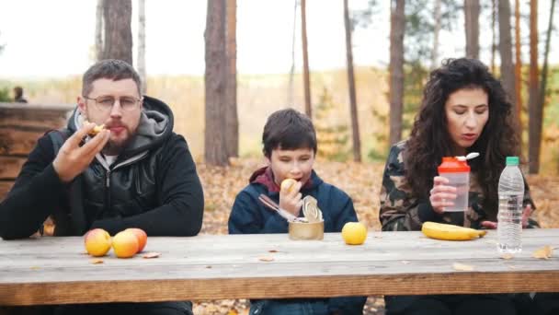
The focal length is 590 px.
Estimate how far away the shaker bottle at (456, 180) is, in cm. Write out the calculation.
Opposite edges: (453, 156), (453, 212)
True span ~ 24.3 cm
Span in the image = 212 - 156 = 56 px
Distance from the camera = focal length * true span / span in the image = 590 * 24.3 / 56 = 256.0 cm
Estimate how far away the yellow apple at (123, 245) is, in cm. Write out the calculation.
Opposite edges: (125, 230), (125, 258)
True span ~ 10.6 cm
Span in the image = 258 - 230 = 28 px
Distance from the camera = focal length * true span / span in the image = 590 * 10.6 / 28 = 223.4 cm
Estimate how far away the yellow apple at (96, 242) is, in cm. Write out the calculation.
Opposite edges: (97, 228), (97, 256)
True span ~ 10.9 cm
Span in the image = 256 - 228 = 28 px
Distance from the camera = focal length * true span / span in the image = 590 * 10.9 / 28 = 229.7 cm
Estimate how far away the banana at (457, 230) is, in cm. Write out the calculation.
Opposite edges: (421, 228), (483, 236)
True span ~ 27.7 cm
Span in the image = sqrt((483 - 421)**2 + (236 - 228)**2) = 63 px
Distance from the camera = focal length * true span / span in the image = 590 * 27.7 / 63 = 259.4 cm
